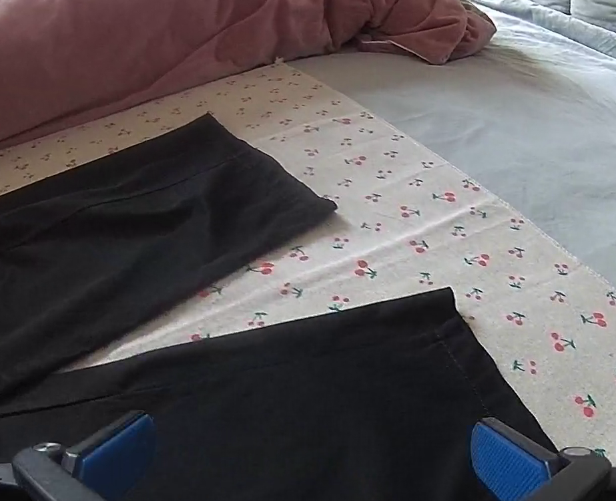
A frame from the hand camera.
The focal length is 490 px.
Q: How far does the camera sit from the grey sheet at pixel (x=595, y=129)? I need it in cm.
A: 46.5 cm
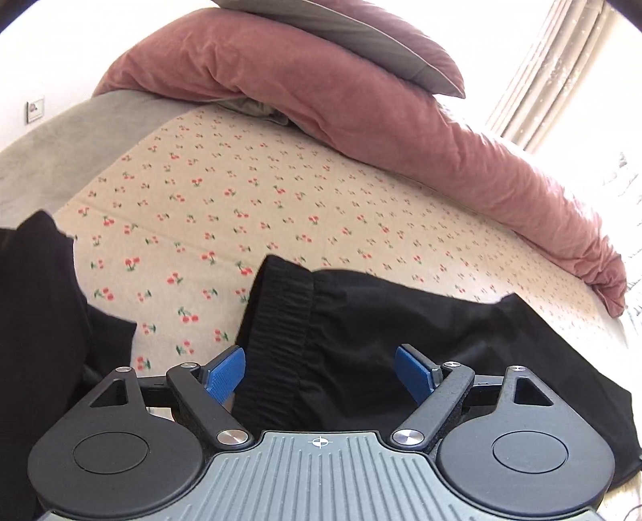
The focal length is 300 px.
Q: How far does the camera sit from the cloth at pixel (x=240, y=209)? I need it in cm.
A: 32.9 cm
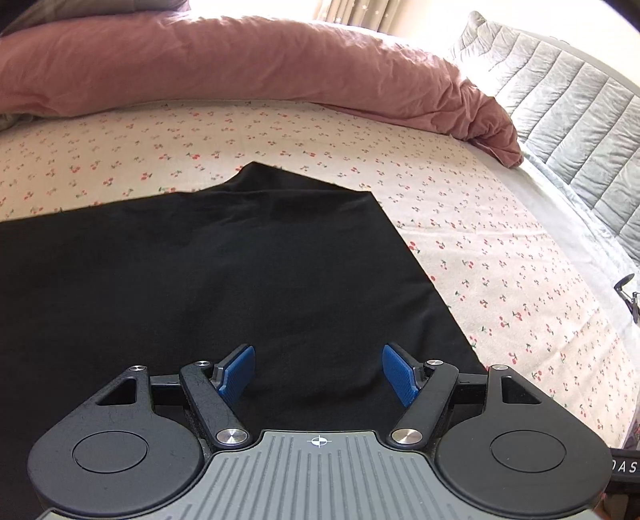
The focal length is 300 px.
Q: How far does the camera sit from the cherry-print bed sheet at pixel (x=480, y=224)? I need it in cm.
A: 40.1 cm
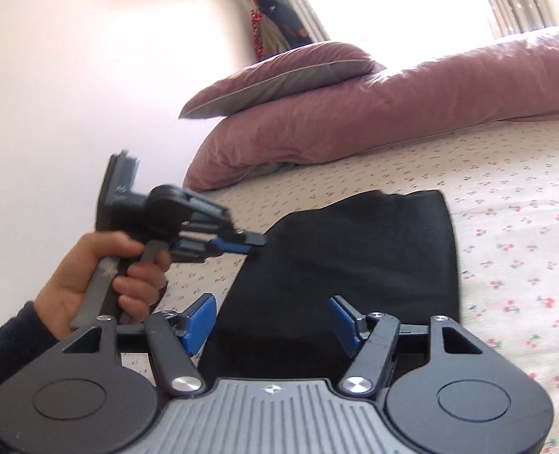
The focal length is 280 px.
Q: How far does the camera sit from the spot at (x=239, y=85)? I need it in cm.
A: 80.9 cm
